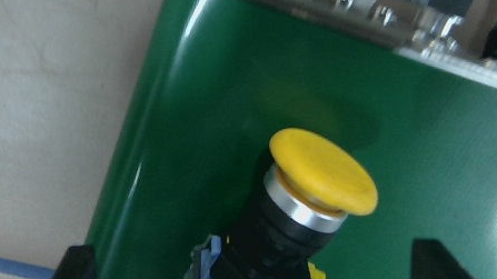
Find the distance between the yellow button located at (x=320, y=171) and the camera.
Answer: 16.9 cm
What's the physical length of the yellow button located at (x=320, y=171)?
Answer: 3.8 cm
